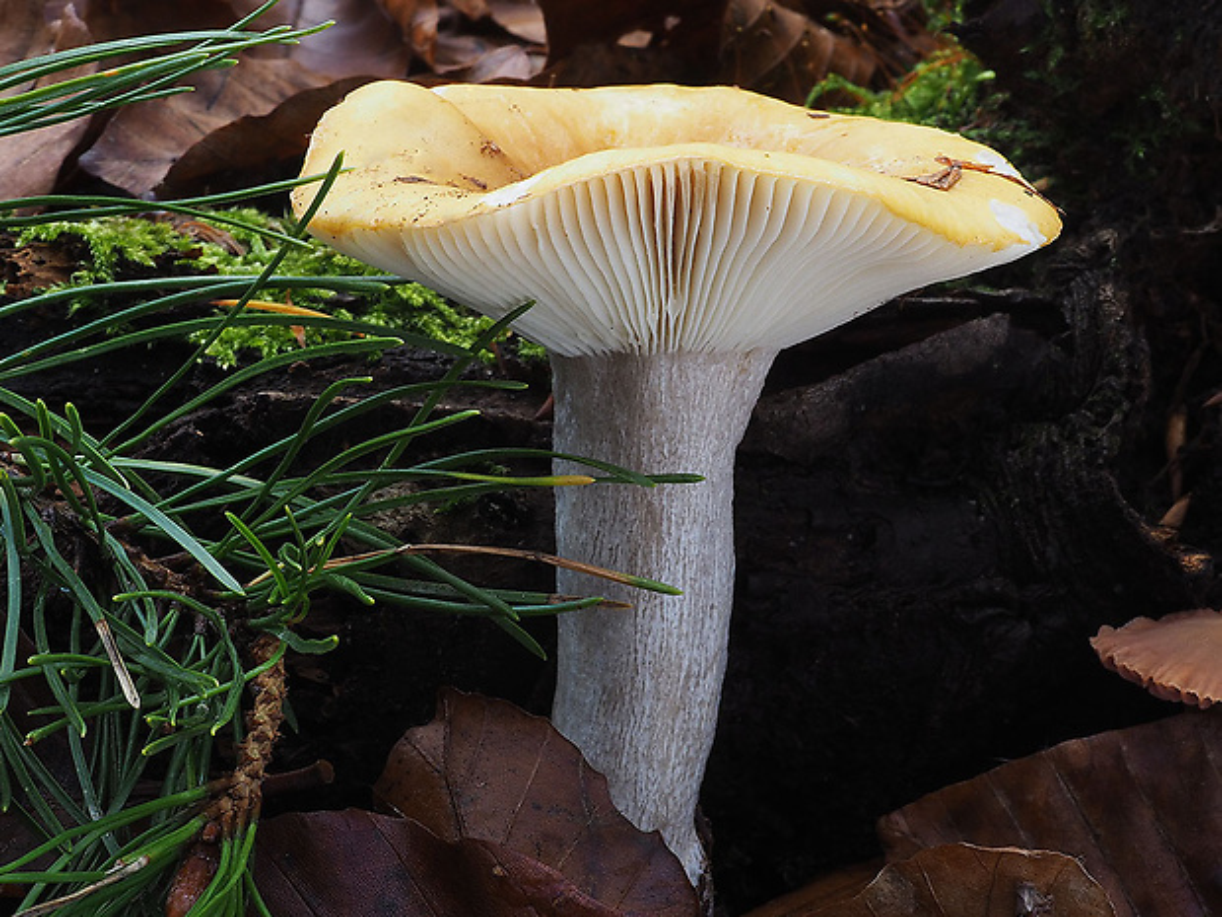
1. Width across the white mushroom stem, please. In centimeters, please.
1.8cm
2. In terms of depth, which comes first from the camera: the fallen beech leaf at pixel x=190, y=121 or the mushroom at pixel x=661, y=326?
the mushroom
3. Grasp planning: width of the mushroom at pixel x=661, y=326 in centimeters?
7.8cm
